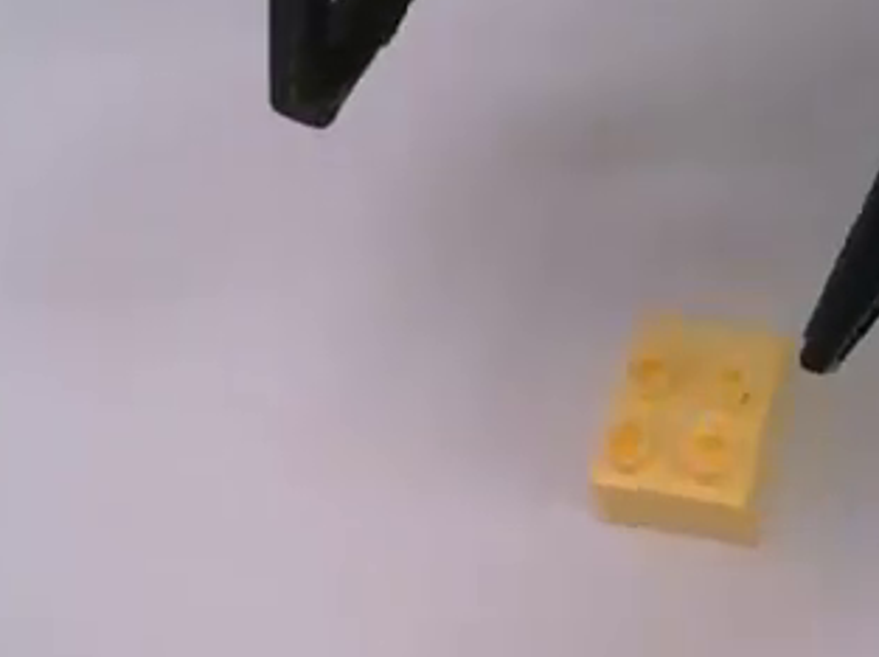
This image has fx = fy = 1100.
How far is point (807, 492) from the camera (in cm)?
22.3
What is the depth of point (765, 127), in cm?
26.8
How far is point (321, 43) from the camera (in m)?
0.180
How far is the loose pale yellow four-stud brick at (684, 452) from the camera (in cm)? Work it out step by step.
Physical span ≈ 4.3 cm
Edges: (668, 527), (713, 321)
Span in the image = √((713 - 668)² + (527 - 321)²) = 211 px
Depth = focal length · physical span / span in the image = 1100 · 4.3 / 211 = 22.4 cm
